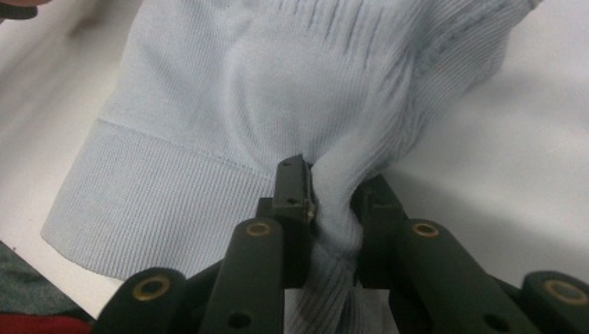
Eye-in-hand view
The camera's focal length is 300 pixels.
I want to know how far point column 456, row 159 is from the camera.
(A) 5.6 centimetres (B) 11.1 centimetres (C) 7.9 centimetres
B

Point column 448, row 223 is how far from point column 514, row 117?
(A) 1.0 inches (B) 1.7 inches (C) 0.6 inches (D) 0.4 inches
B

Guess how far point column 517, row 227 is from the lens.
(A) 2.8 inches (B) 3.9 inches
B

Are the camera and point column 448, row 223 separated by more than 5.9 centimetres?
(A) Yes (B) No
A

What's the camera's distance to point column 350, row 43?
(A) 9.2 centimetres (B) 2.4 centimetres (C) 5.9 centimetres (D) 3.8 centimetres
A

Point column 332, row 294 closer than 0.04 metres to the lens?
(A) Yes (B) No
B

